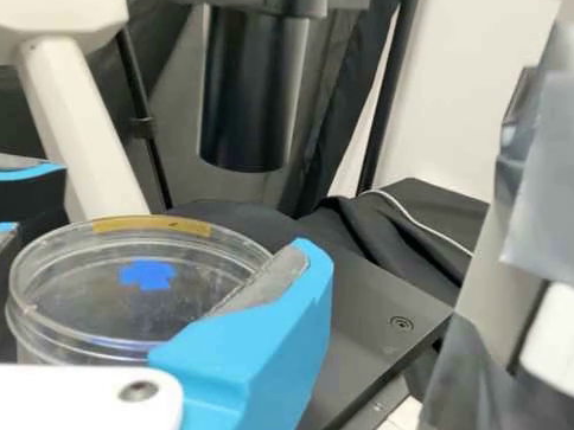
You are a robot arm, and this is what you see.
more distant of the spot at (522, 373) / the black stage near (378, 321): the black stage near (378, 321)
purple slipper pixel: not visible
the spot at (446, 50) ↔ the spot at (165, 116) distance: 52.8 cm
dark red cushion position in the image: not in this picture
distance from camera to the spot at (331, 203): 83.3 cm
